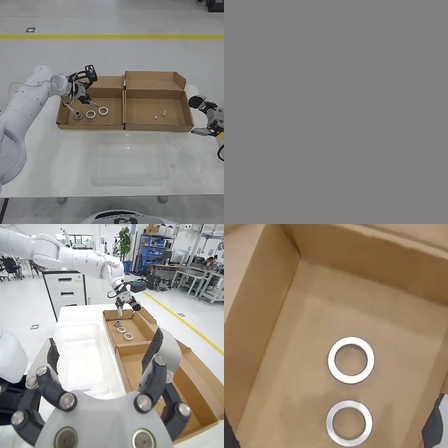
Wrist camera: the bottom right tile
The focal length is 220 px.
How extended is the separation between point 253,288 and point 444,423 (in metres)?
0.204

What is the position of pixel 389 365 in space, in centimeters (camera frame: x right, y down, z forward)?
(6.0, 3.2, 24.8)

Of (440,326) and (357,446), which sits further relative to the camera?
(440,326)

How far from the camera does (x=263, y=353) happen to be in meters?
0.259

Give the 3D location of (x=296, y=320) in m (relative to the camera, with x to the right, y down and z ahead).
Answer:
(-0.046, -0.018, 0.267)

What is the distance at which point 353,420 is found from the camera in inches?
9.30

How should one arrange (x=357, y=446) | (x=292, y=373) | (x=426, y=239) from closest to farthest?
(x=426, y=239)
(x=357, y=446)
(x=292, y=373)

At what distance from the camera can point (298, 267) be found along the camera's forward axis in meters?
0.280

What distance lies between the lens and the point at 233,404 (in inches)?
9.04

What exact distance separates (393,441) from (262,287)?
0.214 meters

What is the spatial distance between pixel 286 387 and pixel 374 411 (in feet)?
0.340

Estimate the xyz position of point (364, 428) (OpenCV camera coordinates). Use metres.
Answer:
(0.031, 0.099, 0.230)

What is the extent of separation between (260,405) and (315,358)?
0.278 ft

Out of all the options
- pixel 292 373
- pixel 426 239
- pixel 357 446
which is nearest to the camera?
pixel 426 239

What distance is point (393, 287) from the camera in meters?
0.267

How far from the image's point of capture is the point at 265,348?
0.258 metres

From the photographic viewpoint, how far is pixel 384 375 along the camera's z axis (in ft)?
0.806

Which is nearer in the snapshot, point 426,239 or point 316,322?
point 426,239

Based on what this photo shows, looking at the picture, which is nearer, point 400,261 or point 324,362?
point 400,261

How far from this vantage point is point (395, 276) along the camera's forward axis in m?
0.250

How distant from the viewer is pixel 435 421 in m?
0.104

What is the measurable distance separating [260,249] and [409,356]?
18.6 centimetres

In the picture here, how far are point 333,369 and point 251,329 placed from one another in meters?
0.096
